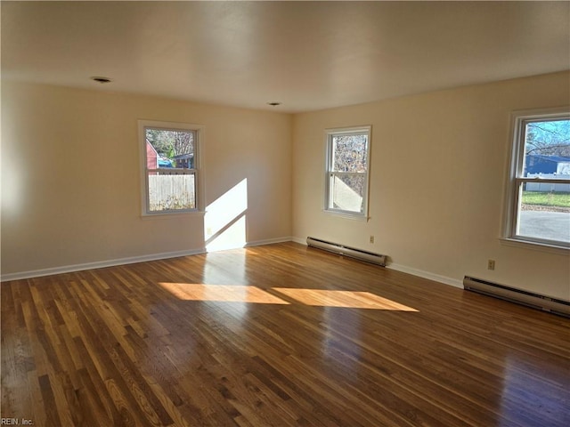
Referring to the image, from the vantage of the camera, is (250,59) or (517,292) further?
(517,292)

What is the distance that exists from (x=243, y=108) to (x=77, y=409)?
496 centimetres

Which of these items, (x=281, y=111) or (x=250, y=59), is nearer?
(x=250, y=59)

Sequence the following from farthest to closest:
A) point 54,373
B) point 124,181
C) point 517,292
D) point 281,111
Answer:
point 281,111 → point 124,181 → point 517,292 → point 54,373

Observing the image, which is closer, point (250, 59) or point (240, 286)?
point (250, 59)

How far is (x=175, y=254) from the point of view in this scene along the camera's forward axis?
5738mm

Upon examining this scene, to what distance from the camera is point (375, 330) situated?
3232 mm

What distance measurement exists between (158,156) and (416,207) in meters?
3.79

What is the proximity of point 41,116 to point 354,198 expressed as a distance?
4450mm

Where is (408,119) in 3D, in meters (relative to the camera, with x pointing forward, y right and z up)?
(4.90, 1.66, 1.26)

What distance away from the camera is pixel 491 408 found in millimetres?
2197

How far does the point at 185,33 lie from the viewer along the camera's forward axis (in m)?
2.65

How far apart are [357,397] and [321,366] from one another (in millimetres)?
393

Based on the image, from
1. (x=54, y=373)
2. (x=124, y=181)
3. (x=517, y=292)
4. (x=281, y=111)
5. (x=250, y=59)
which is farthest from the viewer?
(x=281, y=111)

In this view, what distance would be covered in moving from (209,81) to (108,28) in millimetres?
1641

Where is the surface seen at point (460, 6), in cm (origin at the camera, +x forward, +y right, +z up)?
(216, 104, 123)

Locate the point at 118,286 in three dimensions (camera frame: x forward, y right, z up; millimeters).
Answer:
(4293, -1965, -854)

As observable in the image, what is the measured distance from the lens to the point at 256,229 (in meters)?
6.64

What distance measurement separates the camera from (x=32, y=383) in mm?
2375

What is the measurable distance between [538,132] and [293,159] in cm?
398

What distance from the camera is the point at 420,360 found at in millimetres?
2732

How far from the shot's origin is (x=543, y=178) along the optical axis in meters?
3.79

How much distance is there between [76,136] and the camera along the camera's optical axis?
4.71 meters
